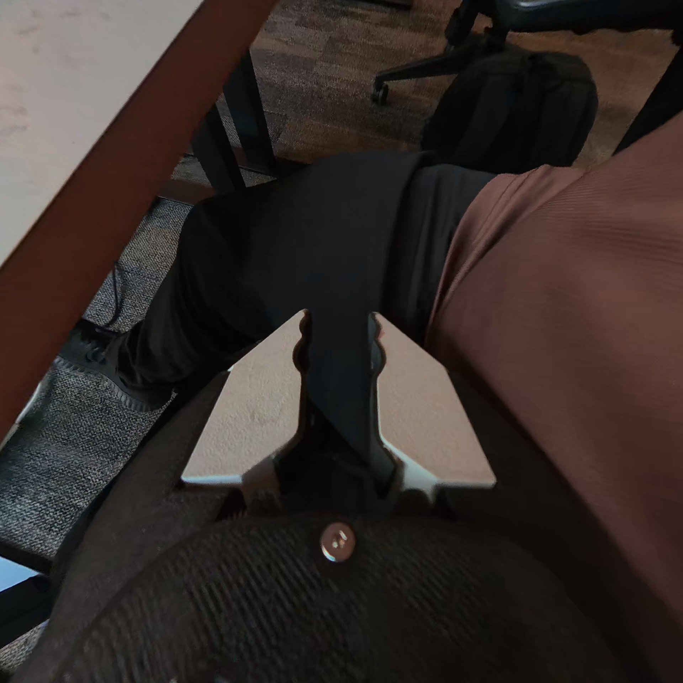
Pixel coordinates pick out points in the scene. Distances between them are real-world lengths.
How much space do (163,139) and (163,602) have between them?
0.168 meters

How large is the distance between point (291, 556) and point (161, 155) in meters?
0.166

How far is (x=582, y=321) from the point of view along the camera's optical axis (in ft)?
0.301

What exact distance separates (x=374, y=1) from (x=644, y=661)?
6.309ft

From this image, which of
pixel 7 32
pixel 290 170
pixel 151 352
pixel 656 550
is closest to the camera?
pixel 656 550

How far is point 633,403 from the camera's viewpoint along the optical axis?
7.4cm

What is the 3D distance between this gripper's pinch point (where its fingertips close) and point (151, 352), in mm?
240

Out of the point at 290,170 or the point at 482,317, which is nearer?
the point at 482,317

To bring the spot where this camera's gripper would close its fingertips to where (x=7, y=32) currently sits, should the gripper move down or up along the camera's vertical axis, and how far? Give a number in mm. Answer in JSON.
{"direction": "up", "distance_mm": 119}

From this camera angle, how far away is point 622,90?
43.49 inches

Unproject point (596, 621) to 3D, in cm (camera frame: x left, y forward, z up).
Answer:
(-3.9, 4.4, -4.3)

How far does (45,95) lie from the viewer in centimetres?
11.3

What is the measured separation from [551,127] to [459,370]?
25.64 inches

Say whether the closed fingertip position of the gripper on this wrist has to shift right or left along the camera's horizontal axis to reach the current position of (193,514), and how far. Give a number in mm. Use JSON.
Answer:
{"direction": "left", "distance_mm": 29}

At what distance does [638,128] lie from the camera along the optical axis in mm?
257

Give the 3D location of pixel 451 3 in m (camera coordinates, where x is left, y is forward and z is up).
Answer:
(-0.482, 1.255, 1.479)

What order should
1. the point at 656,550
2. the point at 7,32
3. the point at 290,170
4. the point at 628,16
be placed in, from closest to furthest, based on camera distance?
the point at 656,550 → the point at 7,32 → the point at 628,16 → the point at 290,170

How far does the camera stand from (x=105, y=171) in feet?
0.365

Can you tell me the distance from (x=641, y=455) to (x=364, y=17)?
6.004ft

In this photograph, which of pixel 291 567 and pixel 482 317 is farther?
pixel 482 317

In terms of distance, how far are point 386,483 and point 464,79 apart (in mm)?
728

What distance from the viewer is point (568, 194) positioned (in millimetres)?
134

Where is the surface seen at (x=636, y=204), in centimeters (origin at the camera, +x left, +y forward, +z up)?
(-10.5, 10.1, 4.9)

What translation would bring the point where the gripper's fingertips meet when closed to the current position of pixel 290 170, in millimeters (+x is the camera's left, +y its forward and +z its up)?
(170, 794, 551)

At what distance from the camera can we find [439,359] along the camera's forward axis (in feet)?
0.537

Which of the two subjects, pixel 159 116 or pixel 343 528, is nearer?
pixel 343 528

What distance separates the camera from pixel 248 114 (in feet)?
2.587
